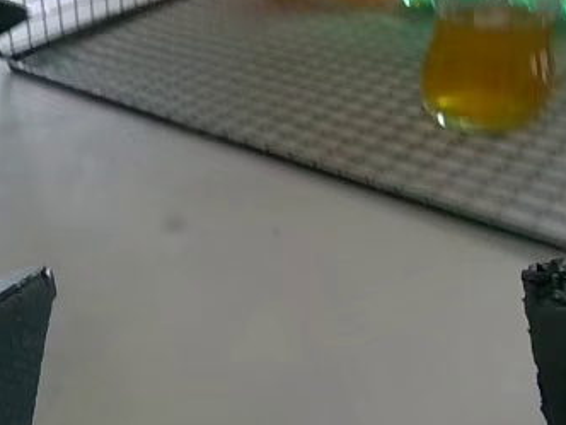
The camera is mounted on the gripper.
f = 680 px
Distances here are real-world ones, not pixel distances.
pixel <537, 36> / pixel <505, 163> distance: 5.1 centimetres.
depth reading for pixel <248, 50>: 39.9 centimetres.
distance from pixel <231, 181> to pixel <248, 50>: 14.7 centimetres.
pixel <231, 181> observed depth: 27.8 centimetres.
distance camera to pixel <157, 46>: 41.4 centimetres.
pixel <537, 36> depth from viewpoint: 27.6 centimetres.
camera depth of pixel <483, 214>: 24.6 centimetres.
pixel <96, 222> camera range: 25.6 centimetres.
